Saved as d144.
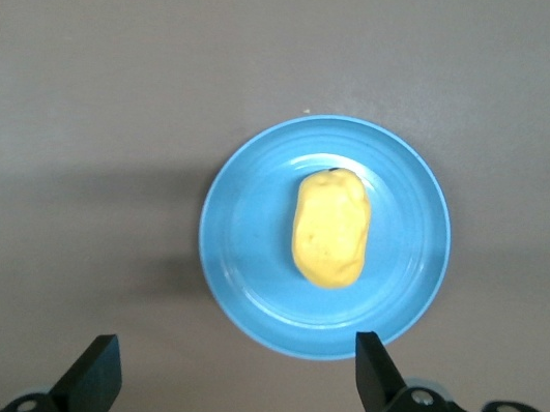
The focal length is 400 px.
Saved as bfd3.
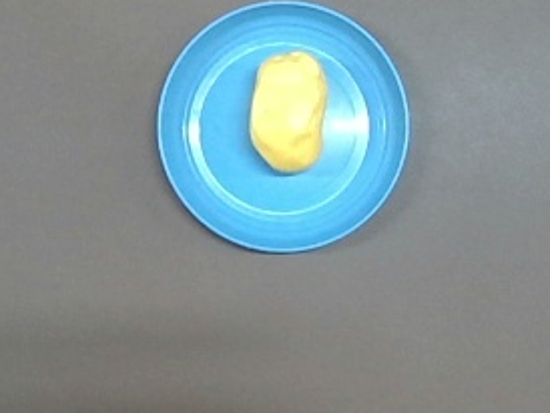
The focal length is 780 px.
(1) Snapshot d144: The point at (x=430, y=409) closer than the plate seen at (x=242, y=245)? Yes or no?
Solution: yes
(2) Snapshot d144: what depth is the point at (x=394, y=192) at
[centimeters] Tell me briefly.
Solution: 32.4 centimeters.
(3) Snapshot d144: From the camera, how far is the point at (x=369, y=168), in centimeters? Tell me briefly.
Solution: Estimated at 32.4 centimeters.
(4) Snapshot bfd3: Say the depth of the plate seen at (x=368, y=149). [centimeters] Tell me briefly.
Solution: Roughly 62.2 centimeters.
